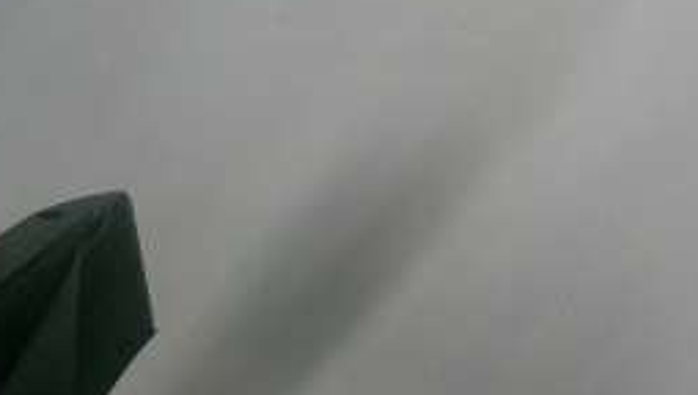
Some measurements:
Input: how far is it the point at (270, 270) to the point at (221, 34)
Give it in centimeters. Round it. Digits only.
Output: 6
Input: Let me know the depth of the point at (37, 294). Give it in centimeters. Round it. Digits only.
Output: 7
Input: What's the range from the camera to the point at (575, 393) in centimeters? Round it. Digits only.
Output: 16
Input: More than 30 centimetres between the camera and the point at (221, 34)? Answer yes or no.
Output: no
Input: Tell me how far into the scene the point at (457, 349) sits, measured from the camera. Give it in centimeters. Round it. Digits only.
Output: 16
